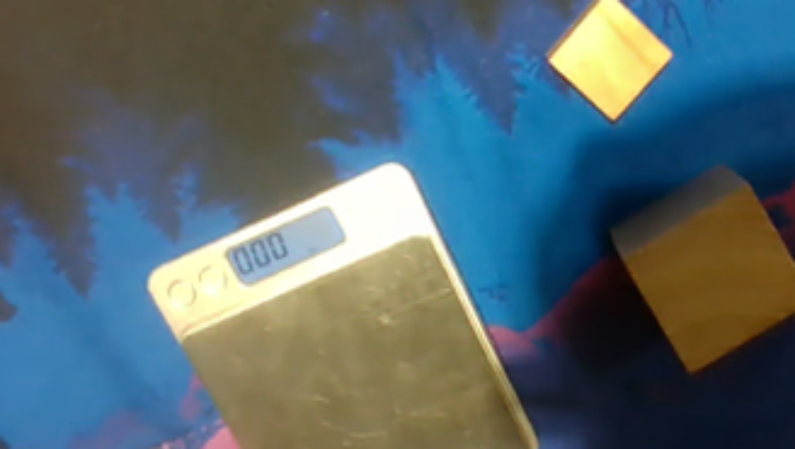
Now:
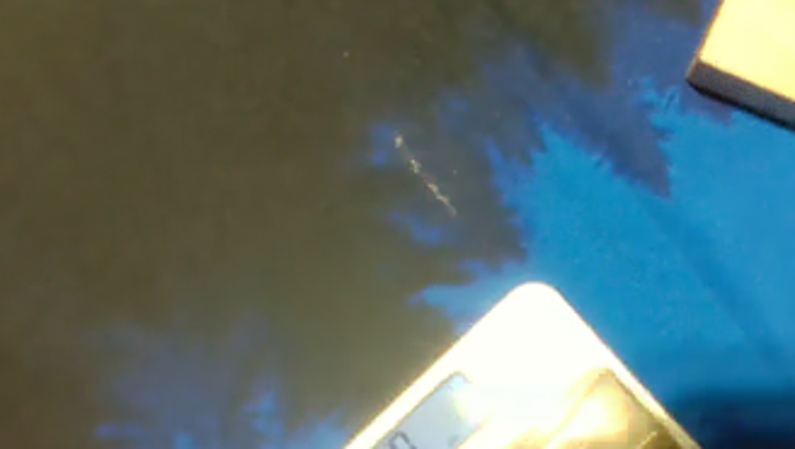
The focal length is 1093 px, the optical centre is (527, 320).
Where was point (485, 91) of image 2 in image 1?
[406, 14]
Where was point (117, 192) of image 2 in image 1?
out of view
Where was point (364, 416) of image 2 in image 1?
[256, 211]
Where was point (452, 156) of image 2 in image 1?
[368, 53]
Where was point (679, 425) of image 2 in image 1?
[467, 286]
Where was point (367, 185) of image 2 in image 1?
[302, 52]
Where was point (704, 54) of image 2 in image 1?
[552, 60]
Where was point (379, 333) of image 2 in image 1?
[281, 159]
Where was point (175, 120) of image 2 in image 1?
out of view
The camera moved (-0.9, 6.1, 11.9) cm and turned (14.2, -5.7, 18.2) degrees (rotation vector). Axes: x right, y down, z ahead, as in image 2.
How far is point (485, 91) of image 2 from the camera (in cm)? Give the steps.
In image 1: (406, 14)
Lens distortion: small
Without the rotation = (406, 14) rotated by (-14.2, 5.7, -18.2) degrees = (472, 323)
Parallax in y = 323 - 91 = 232 px
Pixels from centre = 323 - 320 = 3 px
Depth = (focal length × move down - pixels from centre × move ahead) / parallax = (1093 × 6.1 - 3 × 11.9) / 232 = (6667.3 - 35.7) / 232 = 6631.6 / 232 = 28.6 cm
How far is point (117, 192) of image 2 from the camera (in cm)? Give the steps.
In image 1: out of view, so can't triangulate
Depth by eye ≈ 28.7 cm
